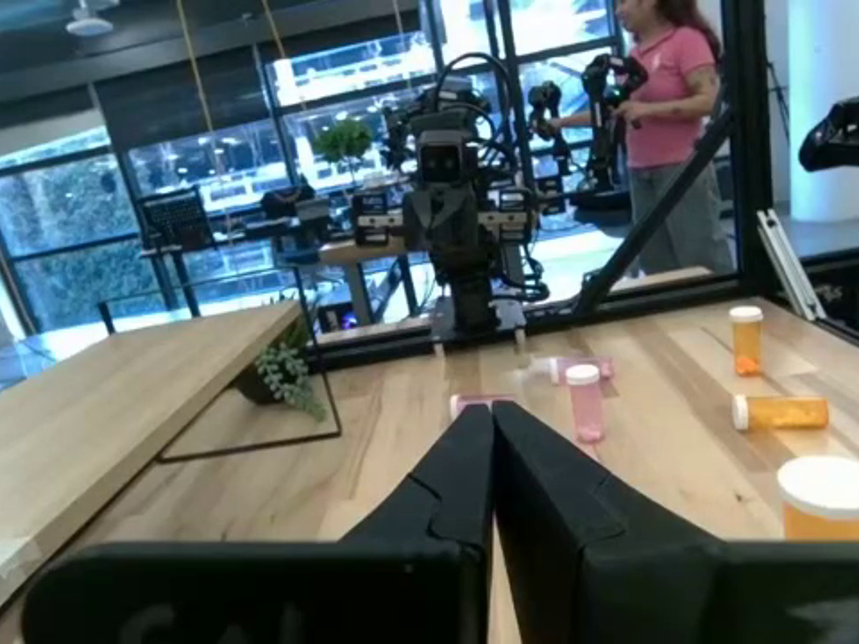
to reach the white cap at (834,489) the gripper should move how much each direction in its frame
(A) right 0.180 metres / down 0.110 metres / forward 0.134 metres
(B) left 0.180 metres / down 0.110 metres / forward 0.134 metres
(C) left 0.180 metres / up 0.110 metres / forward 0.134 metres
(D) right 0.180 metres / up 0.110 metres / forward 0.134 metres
A
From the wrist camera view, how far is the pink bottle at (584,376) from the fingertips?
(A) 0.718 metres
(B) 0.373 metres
B
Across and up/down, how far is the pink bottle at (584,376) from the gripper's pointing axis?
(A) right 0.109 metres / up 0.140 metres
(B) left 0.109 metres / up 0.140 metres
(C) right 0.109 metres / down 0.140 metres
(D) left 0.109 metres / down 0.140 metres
C
